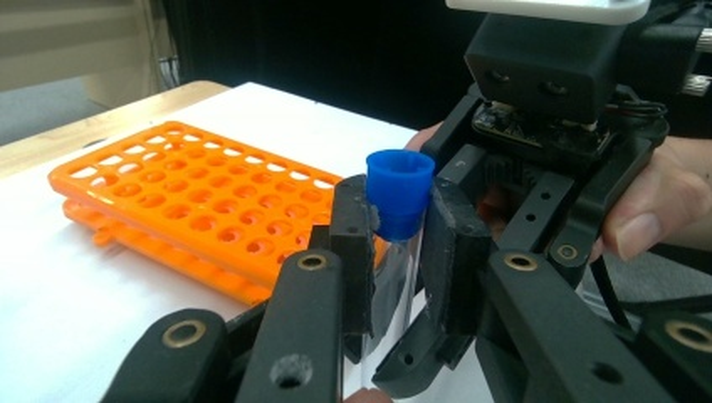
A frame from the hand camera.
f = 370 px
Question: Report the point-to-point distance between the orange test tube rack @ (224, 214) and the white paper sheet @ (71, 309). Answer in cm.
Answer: 11.2

